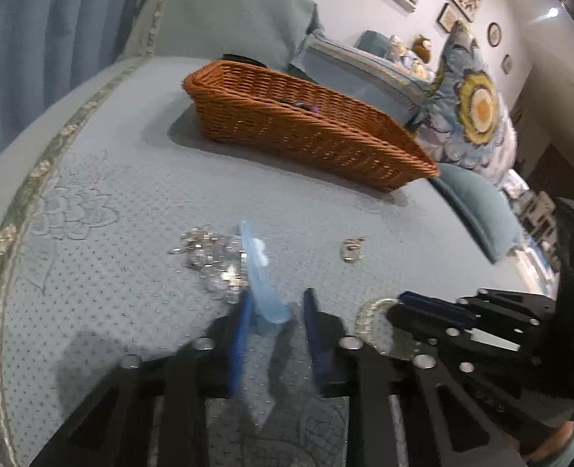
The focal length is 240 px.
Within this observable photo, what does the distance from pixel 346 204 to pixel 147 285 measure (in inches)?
7.14

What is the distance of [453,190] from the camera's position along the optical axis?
418 millimetres

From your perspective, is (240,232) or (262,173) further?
(262,173)

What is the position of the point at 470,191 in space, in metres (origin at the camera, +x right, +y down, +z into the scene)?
(0.380, -0.087, 0.394)

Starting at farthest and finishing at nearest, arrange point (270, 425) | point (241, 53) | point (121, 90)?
point (241, 53), point (121, 90), point (270, 425)

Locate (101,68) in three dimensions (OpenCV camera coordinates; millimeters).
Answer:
(-626, -573, 499)

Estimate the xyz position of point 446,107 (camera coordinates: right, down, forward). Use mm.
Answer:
(340, -267, 383)

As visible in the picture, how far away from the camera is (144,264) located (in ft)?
0.387

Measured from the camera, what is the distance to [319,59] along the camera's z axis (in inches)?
31.22

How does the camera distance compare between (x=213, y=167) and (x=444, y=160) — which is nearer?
(x=213, y=167)

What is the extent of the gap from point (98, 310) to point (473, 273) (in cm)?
36.4

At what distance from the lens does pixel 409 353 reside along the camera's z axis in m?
0.133

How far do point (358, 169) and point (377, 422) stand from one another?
239 millimetres

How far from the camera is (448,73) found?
1.159ft

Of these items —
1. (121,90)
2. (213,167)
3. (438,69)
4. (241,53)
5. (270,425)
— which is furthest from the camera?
(241,53)

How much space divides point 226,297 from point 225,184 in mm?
98

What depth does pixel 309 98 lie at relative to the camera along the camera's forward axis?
0.329m

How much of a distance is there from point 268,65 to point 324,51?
25.8 cm

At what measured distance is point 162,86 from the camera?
336 millimetres

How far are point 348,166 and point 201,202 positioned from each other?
15.6cm

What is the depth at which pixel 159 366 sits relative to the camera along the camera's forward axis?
0.194 feet

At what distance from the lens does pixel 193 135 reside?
0.227 meters
